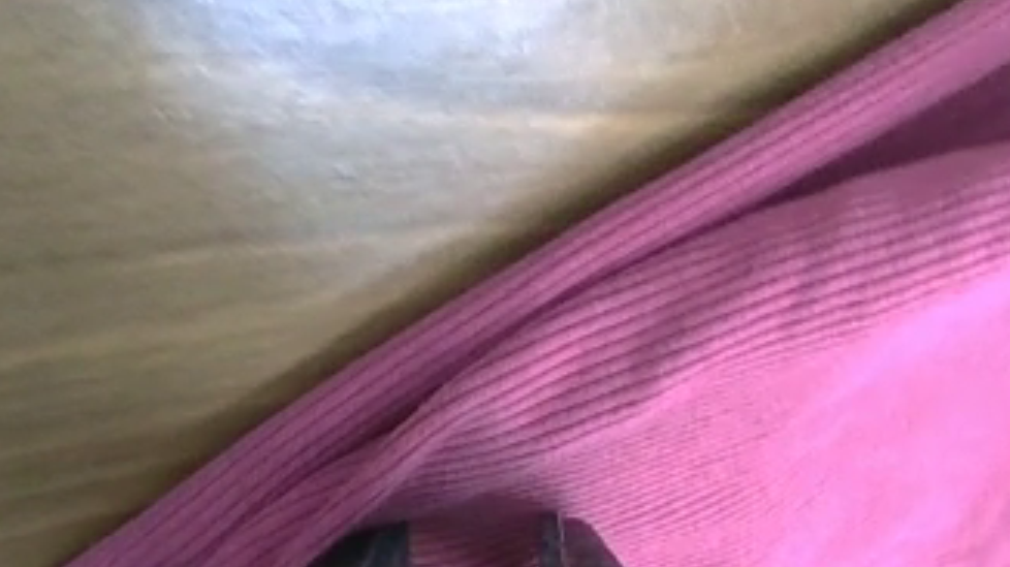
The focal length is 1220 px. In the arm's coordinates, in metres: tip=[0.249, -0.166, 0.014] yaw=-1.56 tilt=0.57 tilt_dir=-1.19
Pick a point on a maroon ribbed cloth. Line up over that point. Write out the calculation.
Maroon ribbed cloth: at (887, 379)
Where the gripper would land: (466, 536)
Error right in the picture ≈ 0.065 m
Error up in the picture ≈ 0.001 m
Picture right, in the arm's axes = (cos(yaw), sin(yaw)) = (cos(-1.56), sin(-1.56)) = (0.011, -1.000)
Picture up, in the arm's axes = (-sin(yaw), cos(yaw)) = (1.000, 0.011)
Move = error right · picture right + error up · picture up = 0.065 · (0.011, -1.000) + 0.001 · (1.000, 0.011) = (0.002, -0.065) m
Target = tip + move = (0.249, -0.166) + (0.002, -0.065) = (0.251, -0.231) m
Length of the move = √(0.002² + (-0.065)²) = 0.065 m
Already lined up (within 0.02 m)? 0.065 ≥ 0.02, so no
